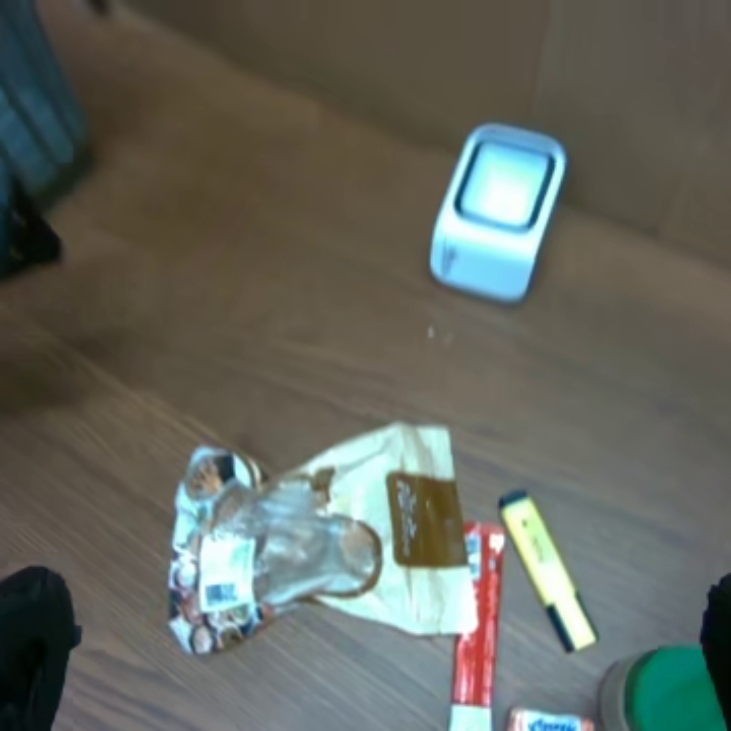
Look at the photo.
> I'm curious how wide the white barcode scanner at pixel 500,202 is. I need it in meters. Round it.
Probably around 0.09 meters.
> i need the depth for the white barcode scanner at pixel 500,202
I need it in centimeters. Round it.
The depth is 56 centimeters.
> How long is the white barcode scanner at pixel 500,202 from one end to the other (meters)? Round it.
It measures roughly 0.15 meters.
